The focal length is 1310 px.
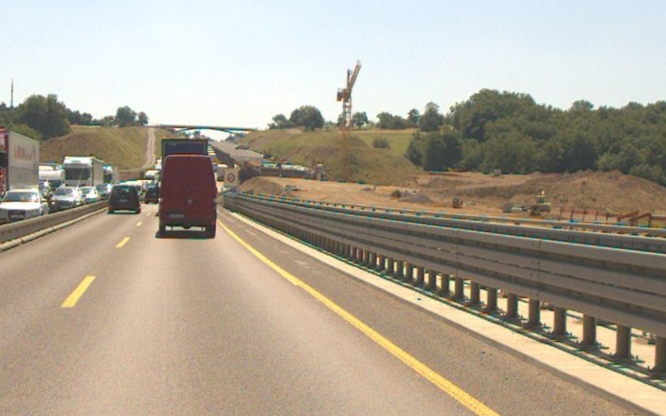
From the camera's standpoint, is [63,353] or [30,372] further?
[63,353]

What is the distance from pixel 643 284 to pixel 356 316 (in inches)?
237

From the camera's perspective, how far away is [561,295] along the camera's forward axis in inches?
538

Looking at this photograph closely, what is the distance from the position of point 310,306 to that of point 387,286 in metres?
3.28

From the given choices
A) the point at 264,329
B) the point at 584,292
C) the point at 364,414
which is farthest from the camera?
the point at 264,329

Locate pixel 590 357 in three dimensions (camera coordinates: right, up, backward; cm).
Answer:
(236, -132, -1237)

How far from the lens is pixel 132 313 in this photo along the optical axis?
54.6ft

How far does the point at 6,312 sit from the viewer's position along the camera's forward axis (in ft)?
53.6

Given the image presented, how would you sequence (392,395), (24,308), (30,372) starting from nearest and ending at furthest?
1. (392,395)
2. (30,372)
3. (24,308)

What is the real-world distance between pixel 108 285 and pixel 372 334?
752cm

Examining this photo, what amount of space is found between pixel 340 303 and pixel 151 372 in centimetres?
773

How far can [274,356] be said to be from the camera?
41.0 feet

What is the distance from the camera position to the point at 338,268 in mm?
27097

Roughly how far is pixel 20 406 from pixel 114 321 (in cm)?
626

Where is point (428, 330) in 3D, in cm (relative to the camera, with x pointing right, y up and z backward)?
(109, -134, -1523)

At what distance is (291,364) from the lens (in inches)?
470

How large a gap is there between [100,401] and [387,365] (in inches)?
131

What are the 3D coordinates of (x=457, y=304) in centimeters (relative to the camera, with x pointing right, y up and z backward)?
(169, -124, -1811)

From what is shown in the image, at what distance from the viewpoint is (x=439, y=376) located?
11.4 metres

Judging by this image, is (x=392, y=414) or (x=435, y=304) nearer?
(x=392, y=414)

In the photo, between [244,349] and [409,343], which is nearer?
[244,349]

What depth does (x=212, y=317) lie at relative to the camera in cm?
1617

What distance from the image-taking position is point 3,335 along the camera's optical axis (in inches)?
540
